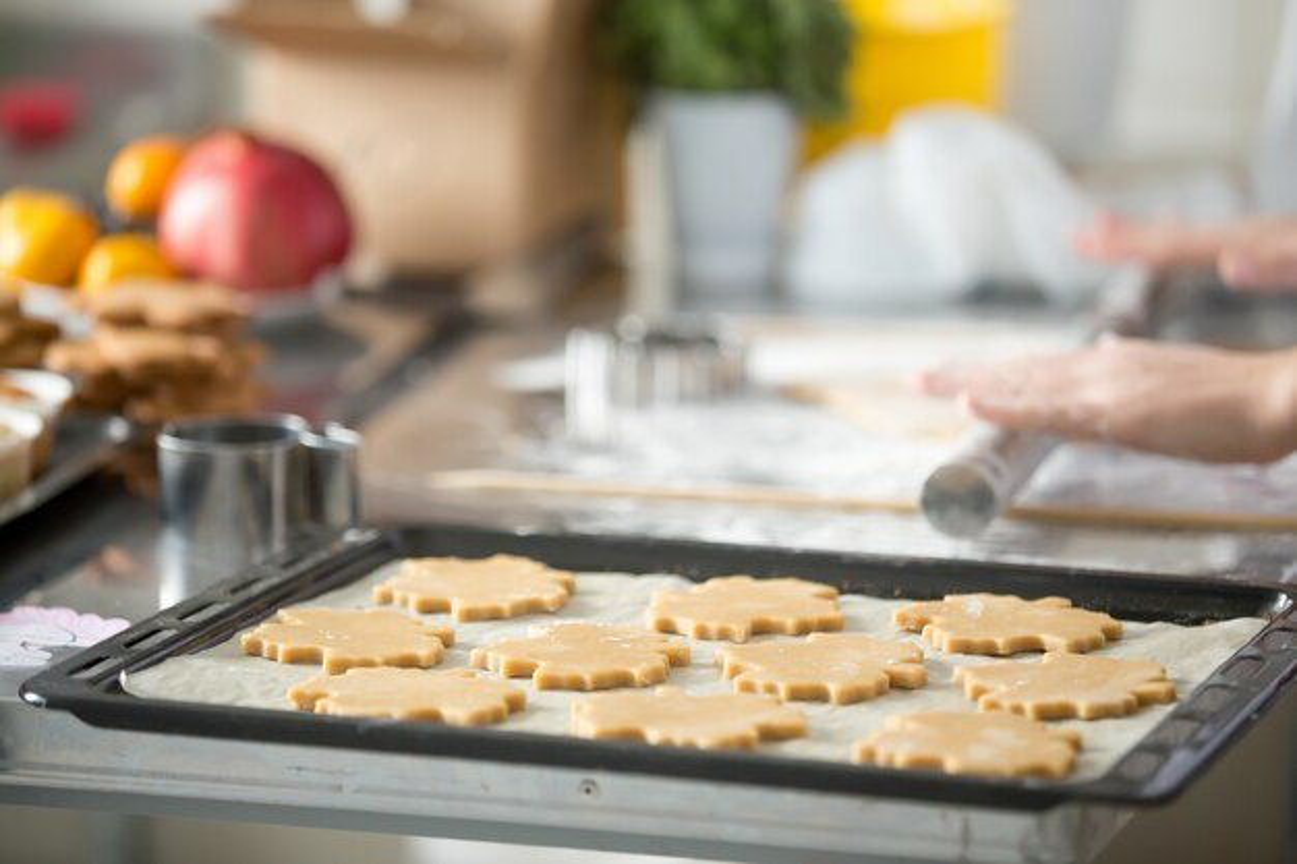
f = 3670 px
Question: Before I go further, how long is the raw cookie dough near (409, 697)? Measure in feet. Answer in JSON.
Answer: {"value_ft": 0.3}

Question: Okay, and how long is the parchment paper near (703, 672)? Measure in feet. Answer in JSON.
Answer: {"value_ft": 1.3}

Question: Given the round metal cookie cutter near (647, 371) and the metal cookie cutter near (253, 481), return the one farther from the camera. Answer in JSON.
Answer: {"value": "round metal cookie cutter"}

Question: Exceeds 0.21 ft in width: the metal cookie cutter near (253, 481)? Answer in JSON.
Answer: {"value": true}

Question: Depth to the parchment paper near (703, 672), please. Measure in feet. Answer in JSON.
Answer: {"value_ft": 4.4}

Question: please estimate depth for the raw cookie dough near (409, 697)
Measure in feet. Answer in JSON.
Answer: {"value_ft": 4.2}

